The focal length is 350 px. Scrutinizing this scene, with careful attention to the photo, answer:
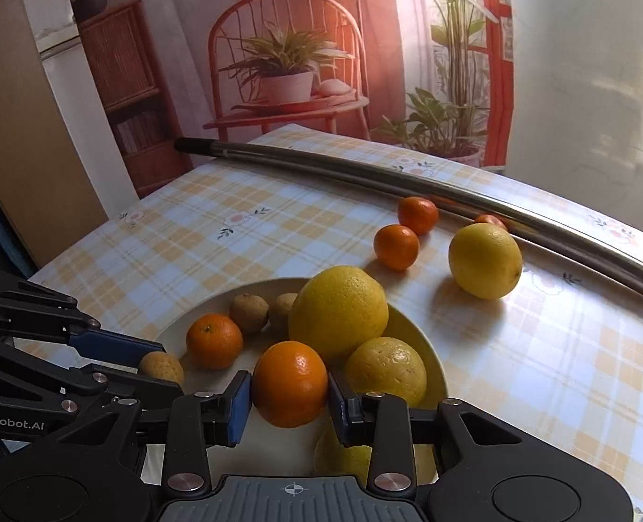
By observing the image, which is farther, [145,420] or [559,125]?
[559,125]

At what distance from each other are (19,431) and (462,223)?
0.372 meters

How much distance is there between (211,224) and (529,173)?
4.200 feet

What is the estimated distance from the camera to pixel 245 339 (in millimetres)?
242

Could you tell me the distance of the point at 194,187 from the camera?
47.3 cm

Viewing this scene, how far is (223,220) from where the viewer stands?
15.21 inches

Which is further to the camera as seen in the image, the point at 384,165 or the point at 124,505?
the point at 384,165

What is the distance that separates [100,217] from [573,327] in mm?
1330

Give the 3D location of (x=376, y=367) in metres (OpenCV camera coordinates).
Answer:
(0.028, 0.053, 0.172)

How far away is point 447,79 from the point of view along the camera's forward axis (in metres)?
0.890

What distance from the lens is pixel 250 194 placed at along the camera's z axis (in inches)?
16.90

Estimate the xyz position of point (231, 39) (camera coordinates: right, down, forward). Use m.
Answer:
(-0.218, -0.587, 0.766)

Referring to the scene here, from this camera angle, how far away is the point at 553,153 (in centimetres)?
107.4

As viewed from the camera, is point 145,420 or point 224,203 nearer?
point 145,420

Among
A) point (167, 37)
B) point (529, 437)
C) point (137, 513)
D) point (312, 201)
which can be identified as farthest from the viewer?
point (167, 37)

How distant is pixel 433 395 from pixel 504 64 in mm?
1097

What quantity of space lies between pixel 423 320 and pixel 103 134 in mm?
1060

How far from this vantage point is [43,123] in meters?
0.793

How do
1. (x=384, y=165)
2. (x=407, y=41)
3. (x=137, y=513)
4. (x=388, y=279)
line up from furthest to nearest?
(x=407, y=41) → (x=384, y=165) → (x=388, y=279) → (x=137, y=513)

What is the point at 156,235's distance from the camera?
1.261 ft

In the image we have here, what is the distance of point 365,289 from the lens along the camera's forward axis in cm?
20.0

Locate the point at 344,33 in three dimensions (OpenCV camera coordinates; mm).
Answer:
(74, -609, 792)

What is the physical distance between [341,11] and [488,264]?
84.4cm
